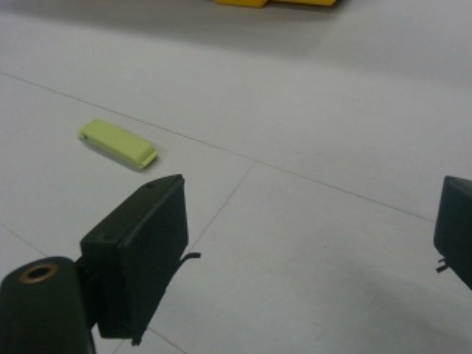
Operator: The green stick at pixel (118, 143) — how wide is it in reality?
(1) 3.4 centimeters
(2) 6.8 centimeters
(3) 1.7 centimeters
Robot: (3) 1.7 centimeters
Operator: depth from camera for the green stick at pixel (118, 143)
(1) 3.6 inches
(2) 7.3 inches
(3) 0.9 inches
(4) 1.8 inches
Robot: (2) 7.3 inches
